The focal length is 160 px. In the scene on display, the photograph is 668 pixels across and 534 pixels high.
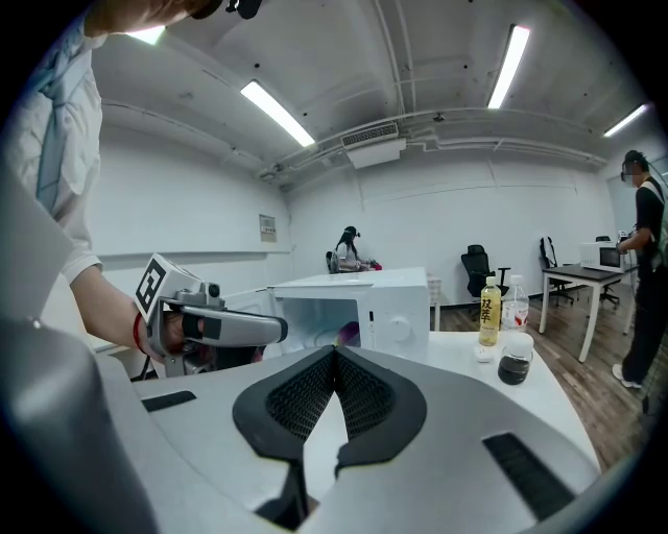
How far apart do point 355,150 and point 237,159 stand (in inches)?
78.94

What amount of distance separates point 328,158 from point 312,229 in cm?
151.0

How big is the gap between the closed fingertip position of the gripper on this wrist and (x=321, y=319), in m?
0.59

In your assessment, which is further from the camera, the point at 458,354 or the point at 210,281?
the point at 210,281

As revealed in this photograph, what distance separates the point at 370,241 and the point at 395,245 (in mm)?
466

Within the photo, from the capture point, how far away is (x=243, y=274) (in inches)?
97.79

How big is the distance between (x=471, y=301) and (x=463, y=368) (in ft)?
9.23

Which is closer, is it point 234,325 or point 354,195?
point 234,325

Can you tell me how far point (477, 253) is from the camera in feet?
6.46

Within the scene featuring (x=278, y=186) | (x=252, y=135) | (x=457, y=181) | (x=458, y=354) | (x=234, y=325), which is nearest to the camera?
(x=234, y=325)

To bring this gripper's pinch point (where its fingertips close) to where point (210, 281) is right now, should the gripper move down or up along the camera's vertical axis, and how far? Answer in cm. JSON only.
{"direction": "down", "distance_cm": 10.0}

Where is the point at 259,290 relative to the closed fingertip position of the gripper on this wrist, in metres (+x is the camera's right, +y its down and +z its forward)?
(-0.215, 0.006, 0.328)

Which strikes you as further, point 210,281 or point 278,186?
point 278,186

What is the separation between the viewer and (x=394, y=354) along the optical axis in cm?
25.8

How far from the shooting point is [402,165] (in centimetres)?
247.1

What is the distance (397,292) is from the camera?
0.804 ft

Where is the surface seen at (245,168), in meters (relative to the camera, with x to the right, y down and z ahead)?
(-1.687, -1.934, 2.446)

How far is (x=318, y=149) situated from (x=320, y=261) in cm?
218.9

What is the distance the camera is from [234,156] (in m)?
2.05

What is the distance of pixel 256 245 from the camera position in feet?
8.94

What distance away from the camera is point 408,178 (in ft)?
8.10

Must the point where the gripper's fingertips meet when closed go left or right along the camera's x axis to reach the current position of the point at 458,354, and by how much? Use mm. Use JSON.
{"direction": "right", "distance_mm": 368}

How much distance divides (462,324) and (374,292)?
95.89 inches

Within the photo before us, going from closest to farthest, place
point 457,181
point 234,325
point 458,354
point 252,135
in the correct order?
1. point 234,325
2. point 458,354
3. point 252,135
4. point 457,181

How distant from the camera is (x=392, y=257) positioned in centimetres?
272.9

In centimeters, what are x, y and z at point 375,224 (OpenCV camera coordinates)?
(74.3, -84.8, 280.9)

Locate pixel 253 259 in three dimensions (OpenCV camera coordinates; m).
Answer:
(-1.492, -0.207, 2.683)
